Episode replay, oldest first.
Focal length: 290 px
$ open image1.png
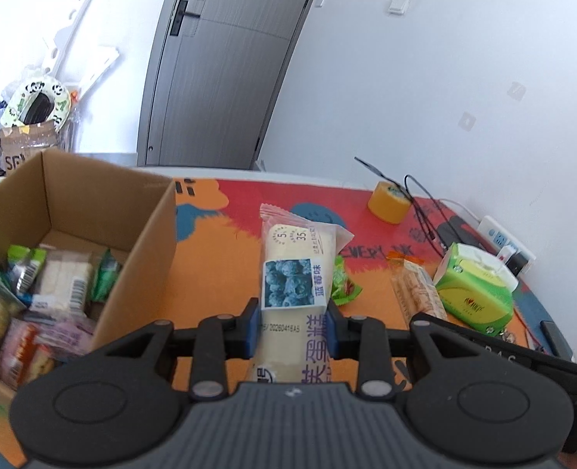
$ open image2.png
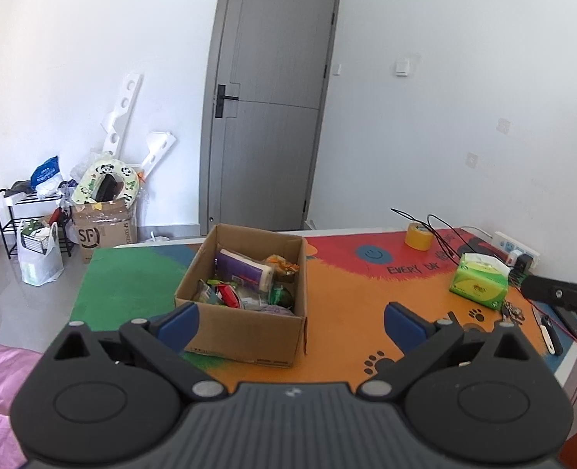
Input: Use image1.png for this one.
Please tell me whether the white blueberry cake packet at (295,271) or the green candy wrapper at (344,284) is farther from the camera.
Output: green candy wrapper
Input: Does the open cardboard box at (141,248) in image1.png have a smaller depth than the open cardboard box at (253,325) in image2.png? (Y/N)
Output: Y
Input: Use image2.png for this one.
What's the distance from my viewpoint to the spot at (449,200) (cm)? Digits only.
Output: 106.6
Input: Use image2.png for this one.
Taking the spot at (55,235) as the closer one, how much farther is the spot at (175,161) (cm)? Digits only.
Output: 48.4
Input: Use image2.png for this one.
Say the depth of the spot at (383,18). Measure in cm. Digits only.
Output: 126.6
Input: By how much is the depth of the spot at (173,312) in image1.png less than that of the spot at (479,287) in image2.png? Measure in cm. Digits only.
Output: 27.0
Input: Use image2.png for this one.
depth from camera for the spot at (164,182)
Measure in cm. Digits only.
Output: 187.9
